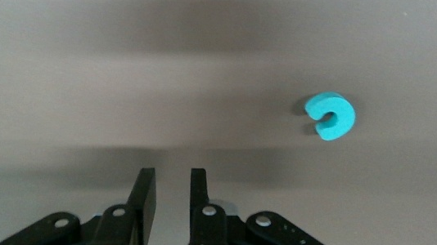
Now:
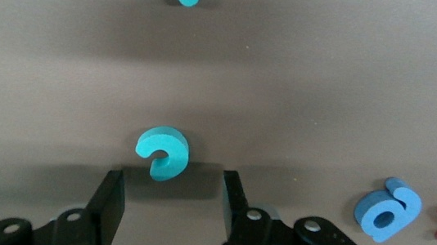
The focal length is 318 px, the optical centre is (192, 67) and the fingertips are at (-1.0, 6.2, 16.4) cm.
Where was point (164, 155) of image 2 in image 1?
[331, 117]
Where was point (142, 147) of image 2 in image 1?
[314, 110]
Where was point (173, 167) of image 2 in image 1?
[342, 126]
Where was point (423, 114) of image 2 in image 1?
out of view
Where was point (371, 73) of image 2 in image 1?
out of view
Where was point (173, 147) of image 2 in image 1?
[341, 109]
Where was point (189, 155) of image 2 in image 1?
[355, 115]
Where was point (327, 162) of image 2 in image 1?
out of view
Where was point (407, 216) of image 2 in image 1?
out of view
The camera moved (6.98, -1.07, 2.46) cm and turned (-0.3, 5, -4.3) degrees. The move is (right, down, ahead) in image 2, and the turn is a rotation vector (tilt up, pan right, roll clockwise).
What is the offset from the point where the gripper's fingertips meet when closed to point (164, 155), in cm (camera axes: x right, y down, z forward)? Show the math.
Same point in image 1: (331, 117)
Lens distortion: small
Without the rotation = (331, 117) rotated by (0.3, -5, 4.3) degrees = (295, 123)
Disparity in x = 295 - 164 = 131 px
Pixels from centre = 295 - 192 = 103 px
Depth = (focal length * move right - pixels from centre * move ahead) / disparity = (318 * 6.98 - 103 * 2.46) / 131 = (2219.64 - 253.38) / 131 = 1966.26 / 131 = 15.0 cm
Right of the camera = (x - centre x) * depth / focal length = (164 - 192) * 15.0 / 318 = -1.3 cm
Down from the camera = (y - centre y) * depth / focal length = (155 - 67) * 15.0 / 318 = 4.2 cm
From the fingertips = (right, down, depth) - fingertips = (-1.3, 4.2, 15.0) - (-1.0, 6.2, 16.4) = (-0.3, -2.0, -1.4) cm
Between the fingers? no
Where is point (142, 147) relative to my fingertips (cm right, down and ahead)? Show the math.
Same point in image 1: (314, 110)
Lens distortion: small
Without the rotation = (314, 110) rotated by (0.3, -5, 4.3) degrees = (280, 115)
Disparity in x = 280 - 142 = 138 px
Pixels from centre = 280 - 192 = 88 px
Depth = (focal length * move right - pixels from centre * move ahead) / disparity = (318 * 6.98 - 88 * 2.46) / 138 = (2219.64 - 216.48) / 138 = 2003.16 / 138 = 14.5 cm
Right of the camera = (x - centre x) * depth / focal length = (142 - 192) * 14.5 / 318 = -2.3 cm
Down from the camera = (y - centre y) * depth / focal length = (147 - 67) * 14.5 / 318 = 3.6 cm
From the fingertips = (right, down, depth) - fingertips = (-2.3, 3.6, 14.5) - (-1.0, 6.2, 16.4) = (-1.3, -2.6, -1.9) cm
Between the fingers? no
